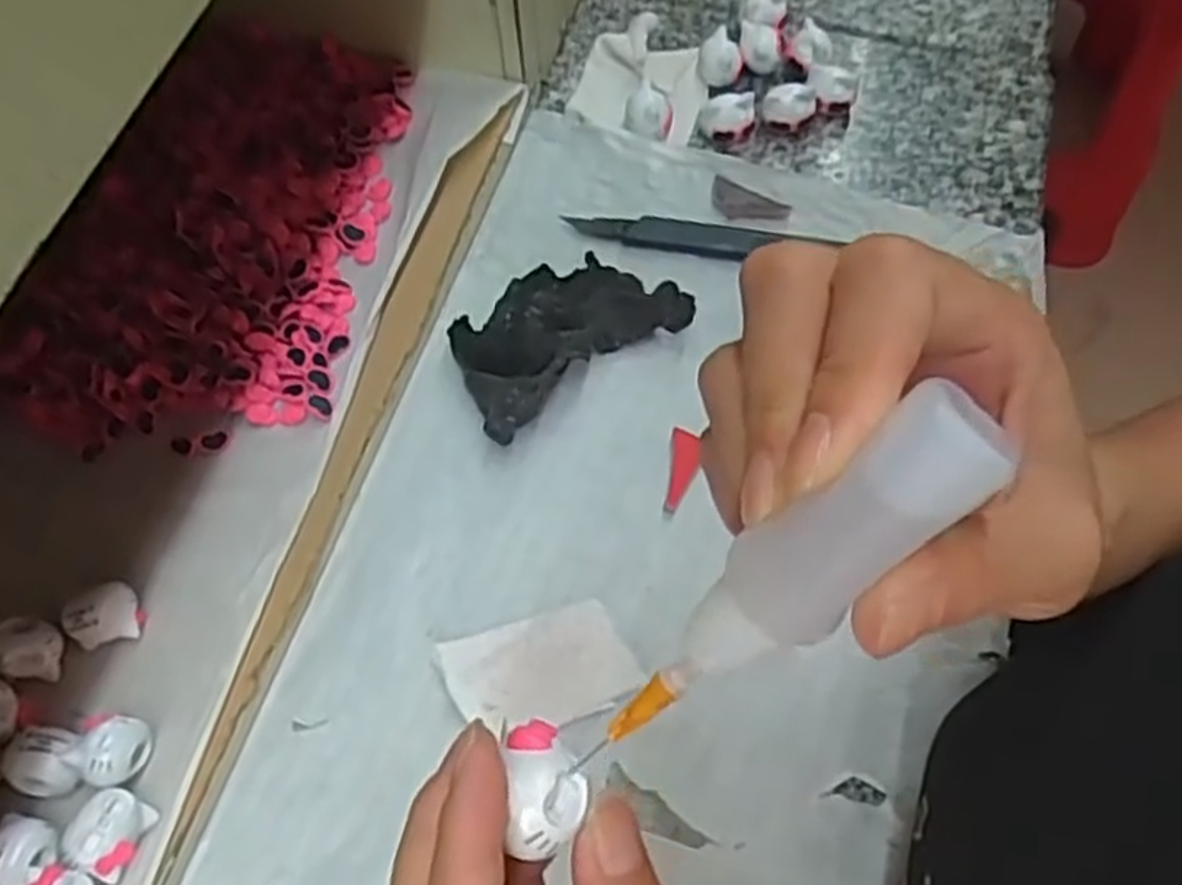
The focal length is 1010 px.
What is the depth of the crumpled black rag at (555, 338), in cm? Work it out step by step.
Opposite edges: (485, 432), (693, 296)
Actual span: about 10.5 cm
Span in pixels = sqrt((693 - 485)^2 + (432 - 296)^2) = 249 px
Depth = focal length * actual span / span in pixels = 1010 * 10.5 / 249 = 42.6 cm
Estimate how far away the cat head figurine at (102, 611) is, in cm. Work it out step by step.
Opposite edges: (63, 630), (139, 602)
Actual span: about 2.9 cm
Span in pixels = sqrt((139 - 63)^2 + (630 - 602)^2) = 81 px
Depth = focal length * actual span / span in pixels = 1010 * 2.9 / 81 = 36.2 cm
